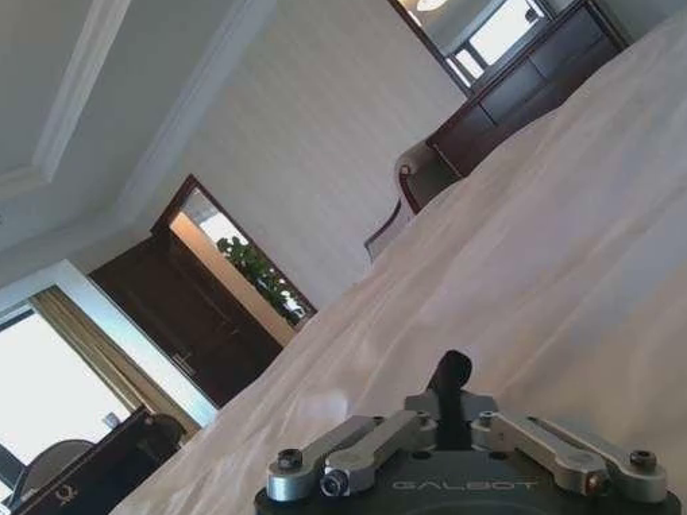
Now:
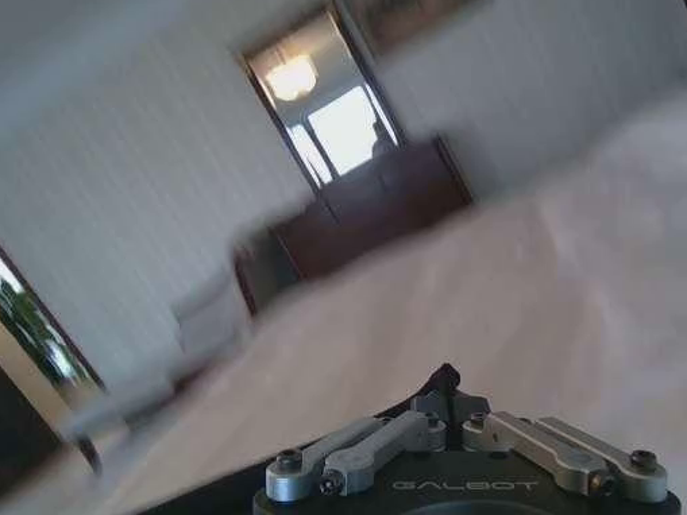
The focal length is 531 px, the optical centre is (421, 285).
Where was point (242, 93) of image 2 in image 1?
[380, 11]
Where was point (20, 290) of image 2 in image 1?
[245, 242]
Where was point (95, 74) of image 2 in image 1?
[255, 33]
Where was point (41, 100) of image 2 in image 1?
[221, 70]
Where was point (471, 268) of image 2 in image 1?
[595, 93]
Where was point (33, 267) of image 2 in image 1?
[246, 219]
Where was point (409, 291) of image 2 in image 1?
[531, 139]
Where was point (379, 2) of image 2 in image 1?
out of view
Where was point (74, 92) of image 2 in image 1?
[244, 55]
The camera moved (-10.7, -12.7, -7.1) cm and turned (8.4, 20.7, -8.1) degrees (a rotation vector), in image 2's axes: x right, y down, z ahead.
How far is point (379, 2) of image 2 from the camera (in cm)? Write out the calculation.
Match in image 1: out of view, so can't triangulate
Estimated depth ≈ 307.6 cm
